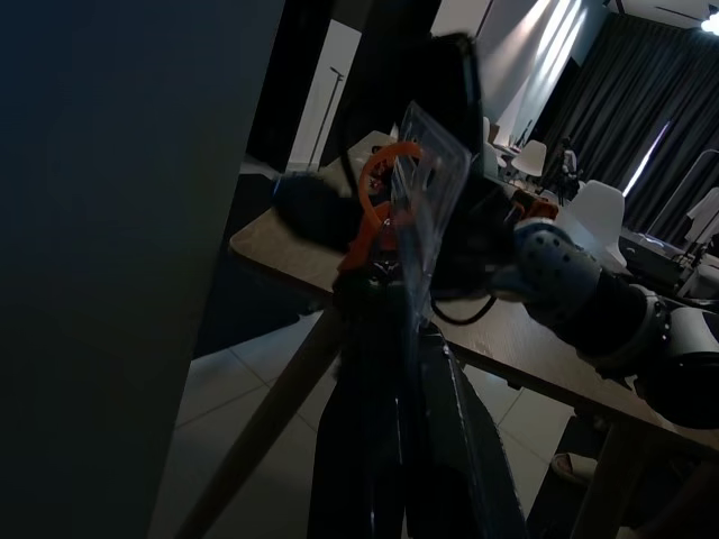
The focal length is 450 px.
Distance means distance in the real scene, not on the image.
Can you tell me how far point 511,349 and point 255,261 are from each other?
0.27 metres

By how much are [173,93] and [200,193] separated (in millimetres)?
84

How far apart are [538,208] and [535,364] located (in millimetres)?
451

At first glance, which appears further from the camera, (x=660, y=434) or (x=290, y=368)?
(x=290, y=368)

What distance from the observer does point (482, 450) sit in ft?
0.22

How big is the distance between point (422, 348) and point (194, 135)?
31.9 cm

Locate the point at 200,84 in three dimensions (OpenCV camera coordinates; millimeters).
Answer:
(-118, -137, 328)

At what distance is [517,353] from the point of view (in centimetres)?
45.7

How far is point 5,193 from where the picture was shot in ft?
0.88

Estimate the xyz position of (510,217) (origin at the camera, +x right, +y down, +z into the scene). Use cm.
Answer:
(8.0, -2.9, 24.1)

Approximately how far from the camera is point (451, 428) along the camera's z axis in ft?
0.23

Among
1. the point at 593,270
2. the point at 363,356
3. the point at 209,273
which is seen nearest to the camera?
the point at 363,356

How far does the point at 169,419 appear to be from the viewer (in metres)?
0.48

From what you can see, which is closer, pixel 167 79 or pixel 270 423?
pixel 167 79

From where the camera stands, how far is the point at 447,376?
3.06 inches

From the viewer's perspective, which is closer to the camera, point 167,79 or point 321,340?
point 167,79

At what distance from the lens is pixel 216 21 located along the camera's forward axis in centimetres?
31.5

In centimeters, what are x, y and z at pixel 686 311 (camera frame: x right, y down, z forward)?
(21.6, 2.7, 29.6)

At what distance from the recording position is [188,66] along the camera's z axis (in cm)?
31.5

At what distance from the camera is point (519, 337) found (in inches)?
19.08

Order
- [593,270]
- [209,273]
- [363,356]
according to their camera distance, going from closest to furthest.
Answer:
[363,356]
[593,270]
[209,273]

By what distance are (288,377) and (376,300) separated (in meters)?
0.49

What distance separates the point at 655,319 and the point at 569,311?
0.05 m
